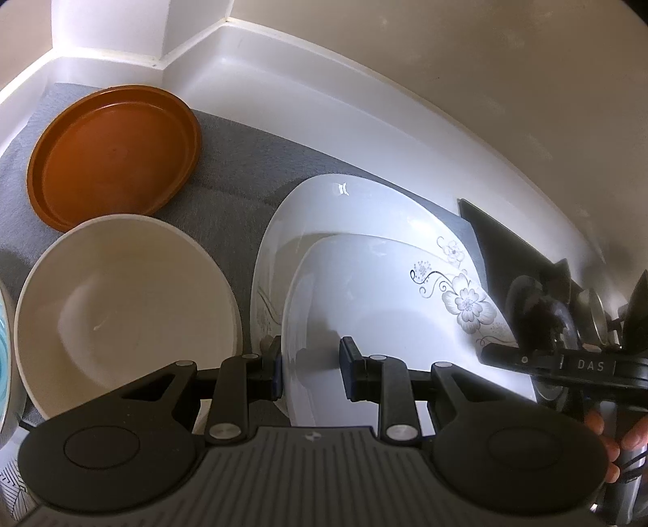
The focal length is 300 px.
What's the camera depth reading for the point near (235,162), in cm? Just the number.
20.2

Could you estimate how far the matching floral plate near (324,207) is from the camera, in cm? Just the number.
19.4

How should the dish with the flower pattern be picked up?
Grip it gently by the rim and keep it steady, since it looks smooth and could chip if knocked.

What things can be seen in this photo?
There is a brown-orange plate, a cream bowl, two white dishes with floral designs, part of a bowl with a blue inside, a grey cloth, a black gripper and some fingers.

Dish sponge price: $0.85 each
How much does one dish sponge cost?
One dish sponge costs $0.85.

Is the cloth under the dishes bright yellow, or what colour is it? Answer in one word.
Grey

